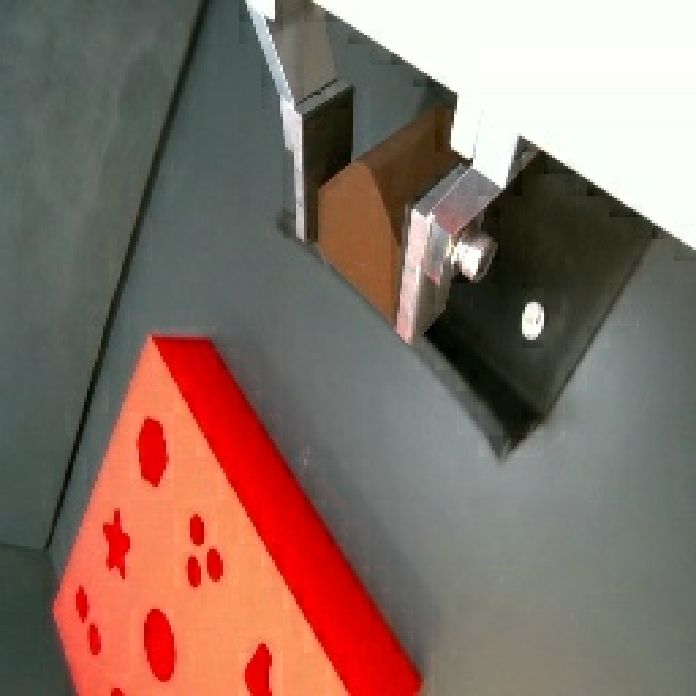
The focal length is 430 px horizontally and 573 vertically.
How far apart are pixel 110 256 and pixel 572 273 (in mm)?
365

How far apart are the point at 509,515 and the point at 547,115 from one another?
0.561 feet

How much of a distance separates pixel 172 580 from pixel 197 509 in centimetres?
4.5

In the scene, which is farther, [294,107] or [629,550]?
[629,550]

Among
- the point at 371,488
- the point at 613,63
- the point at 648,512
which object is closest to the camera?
the point at 613,63

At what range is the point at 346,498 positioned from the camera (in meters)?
0.258

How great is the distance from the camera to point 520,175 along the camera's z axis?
19.8cm

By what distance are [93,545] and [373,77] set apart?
0.324m

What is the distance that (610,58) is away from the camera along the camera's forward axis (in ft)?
0.192

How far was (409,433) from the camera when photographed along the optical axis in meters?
0.236

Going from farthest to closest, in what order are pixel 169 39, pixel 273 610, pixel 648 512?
pixel 169 39 > pixel 273 610 > pixel 648 512

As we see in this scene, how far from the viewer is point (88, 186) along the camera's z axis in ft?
1.170

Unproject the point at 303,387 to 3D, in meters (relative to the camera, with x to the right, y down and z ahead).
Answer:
(-0.024, 0.018, 0.277)

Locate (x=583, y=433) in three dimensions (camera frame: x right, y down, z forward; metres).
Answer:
(0.109, 0.028, 0.189)

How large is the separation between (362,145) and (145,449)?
213 millimetres

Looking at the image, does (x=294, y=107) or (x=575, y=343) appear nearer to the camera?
(x=294, y=107)

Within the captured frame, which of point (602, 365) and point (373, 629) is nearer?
point (602, 365)

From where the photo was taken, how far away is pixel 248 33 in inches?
12.08

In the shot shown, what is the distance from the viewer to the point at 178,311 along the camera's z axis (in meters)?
0.350

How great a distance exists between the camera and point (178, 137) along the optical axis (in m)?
0.352

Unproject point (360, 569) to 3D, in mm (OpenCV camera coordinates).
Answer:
(12, 97, 252)

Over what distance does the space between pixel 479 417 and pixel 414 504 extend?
0.095 meters

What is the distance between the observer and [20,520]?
1.497 feet
